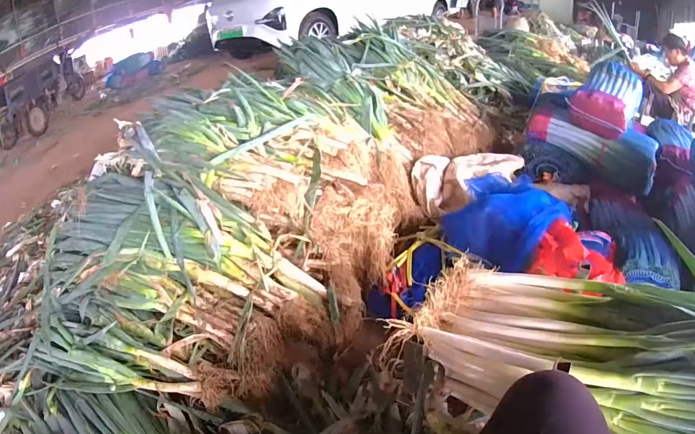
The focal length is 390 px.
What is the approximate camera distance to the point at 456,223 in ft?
3.785

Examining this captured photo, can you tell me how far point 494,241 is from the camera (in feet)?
3.412

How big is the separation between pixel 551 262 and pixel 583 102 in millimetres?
777

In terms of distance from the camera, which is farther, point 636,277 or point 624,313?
point 636,277

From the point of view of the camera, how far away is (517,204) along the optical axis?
1055 mm

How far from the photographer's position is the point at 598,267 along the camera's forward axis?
92.3 centimetres

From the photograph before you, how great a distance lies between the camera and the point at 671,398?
15.25 inches

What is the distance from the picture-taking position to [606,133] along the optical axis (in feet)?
4.129

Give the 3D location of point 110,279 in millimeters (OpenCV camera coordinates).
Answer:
(-680, 153, 942)

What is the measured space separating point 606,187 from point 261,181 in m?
1.340

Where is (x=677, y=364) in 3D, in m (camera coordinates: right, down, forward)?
(0.500, 0.196, 0.387)

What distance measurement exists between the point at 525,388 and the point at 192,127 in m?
1.092

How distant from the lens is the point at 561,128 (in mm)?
1396

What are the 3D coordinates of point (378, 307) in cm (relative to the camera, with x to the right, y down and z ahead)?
(9.6, 27.7, 115.8)

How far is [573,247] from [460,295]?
1.273ft

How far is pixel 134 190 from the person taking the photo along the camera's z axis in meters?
1.008

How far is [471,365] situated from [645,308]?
0.349 meters

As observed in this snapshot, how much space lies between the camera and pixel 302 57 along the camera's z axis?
1.557 metres

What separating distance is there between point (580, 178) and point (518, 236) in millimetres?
687
